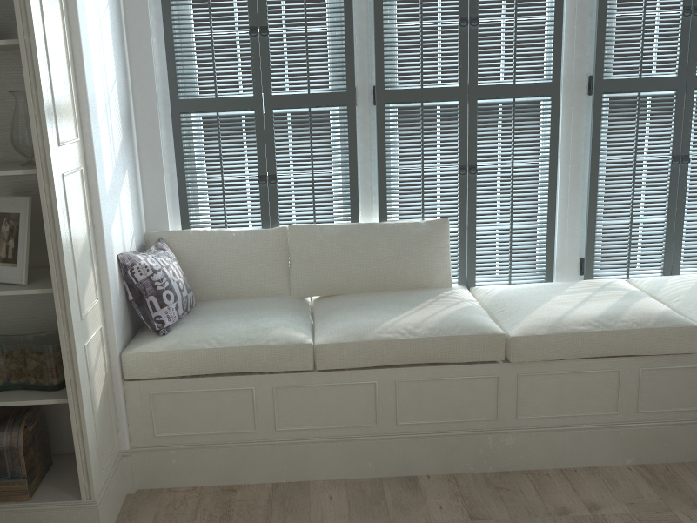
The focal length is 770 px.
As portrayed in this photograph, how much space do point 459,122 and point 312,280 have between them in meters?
1.02

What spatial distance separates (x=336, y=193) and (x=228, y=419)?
1271 millimetres

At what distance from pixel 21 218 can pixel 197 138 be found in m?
1.14

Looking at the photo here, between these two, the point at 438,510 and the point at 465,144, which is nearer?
the point at 438,510

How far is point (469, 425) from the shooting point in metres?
3.23

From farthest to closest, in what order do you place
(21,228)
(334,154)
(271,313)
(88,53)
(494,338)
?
(334,154)
(271,313)
(494,338)
(88,53)
(21,228)

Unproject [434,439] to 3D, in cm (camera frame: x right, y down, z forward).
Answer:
(36, 75, 322)

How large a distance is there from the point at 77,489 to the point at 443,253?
1.93 meters

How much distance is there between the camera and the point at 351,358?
10.2 ft

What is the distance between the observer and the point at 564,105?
3.76 meters

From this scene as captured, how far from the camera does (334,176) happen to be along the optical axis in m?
3.80

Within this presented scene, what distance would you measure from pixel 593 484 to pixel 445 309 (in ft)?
3.04

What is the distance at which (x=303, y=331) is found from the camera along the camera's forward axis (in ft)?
10.5

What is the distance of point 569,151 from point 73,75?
7.59 ft

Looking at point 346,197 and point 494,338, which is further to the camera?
point 346,197

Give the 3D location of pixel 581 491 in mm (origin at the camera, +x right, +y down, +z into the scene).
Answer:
(932, 920, 3106)

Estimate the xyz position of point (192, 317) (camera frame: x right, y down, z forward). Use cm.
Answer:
(-69, 25, 339)

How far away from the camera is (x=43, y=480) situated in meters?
2.88

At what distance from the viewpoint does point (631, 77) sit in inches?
148

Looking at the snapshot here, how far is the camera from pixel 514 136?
3.72 meters

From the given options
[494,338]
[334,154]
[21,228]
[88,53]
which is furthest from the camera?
[334,154]

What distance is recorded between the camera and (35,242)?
9.48ft
